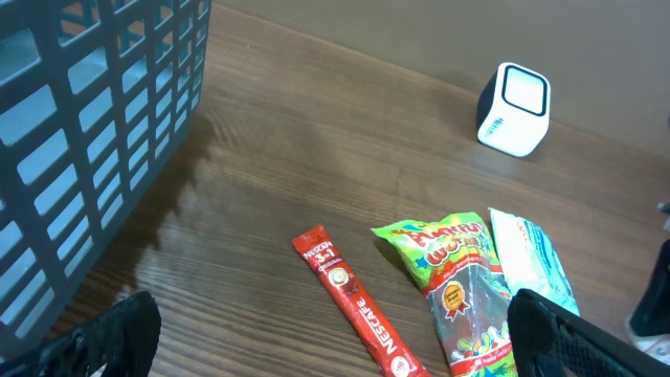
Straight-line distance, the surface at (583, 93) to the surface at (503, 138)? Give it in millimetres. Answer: 247
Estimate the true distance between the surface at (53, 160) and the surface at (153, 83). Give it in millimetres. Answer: 90
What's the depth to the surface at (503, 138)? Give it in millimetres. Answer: 510
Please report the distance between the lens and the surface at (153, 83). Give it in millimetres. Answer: 223
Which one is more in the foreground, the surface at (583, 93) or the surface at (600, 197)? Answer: surface at (600, 197)
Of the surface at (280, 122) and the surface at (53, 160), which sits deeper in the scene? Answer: surface at (280, 122)
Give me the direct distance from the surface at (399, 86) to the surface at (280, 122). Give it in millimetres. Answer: 243
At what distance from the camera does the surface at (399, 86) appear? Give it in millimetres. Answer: 572
